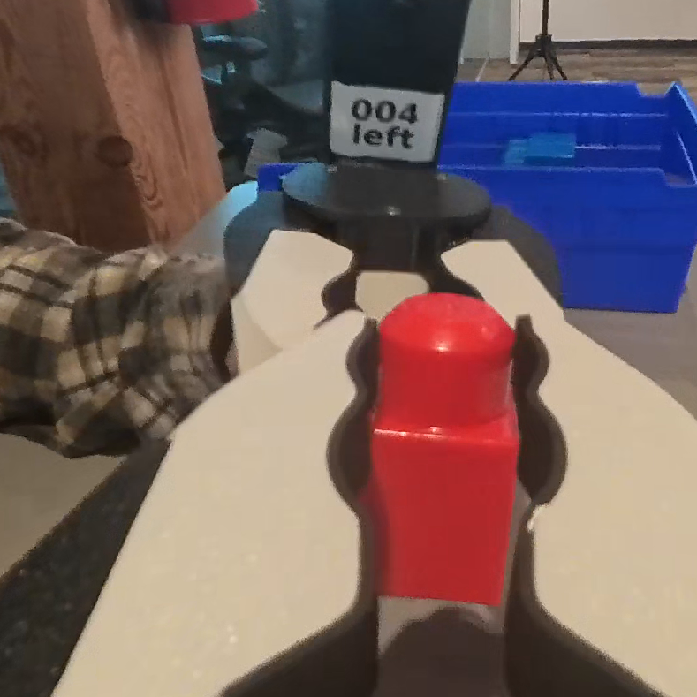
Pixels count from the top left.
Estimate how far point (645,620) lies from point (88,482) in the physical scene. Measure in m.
Just about 0.354 m.
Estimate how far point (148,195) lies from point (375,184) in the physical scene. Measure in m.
Just about 0.596 m.
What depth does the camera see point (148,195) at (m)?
It's 0.804 m away.
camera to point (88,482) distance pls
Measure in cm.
Maybe 38.1 cm.
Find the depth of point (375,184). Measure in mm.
About 256 mm.
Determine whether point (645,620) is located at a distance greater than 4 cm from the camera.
Yes.
